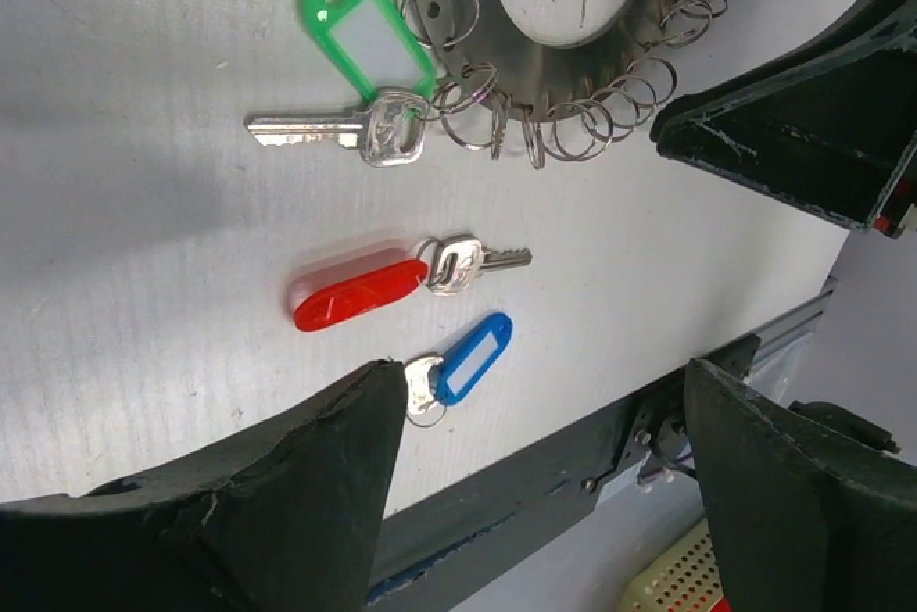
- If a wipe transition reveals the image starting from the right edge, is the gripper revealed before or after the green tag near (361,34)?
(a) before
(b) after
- (a) before
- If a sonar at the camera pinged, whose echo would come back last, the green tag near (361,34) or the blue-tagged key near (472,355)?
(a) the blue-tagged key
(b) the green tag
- (a) the blue-tagged key
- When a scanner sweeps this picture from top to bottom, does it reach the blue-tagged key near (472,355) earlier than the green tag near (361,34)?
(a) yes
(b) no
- (b) no
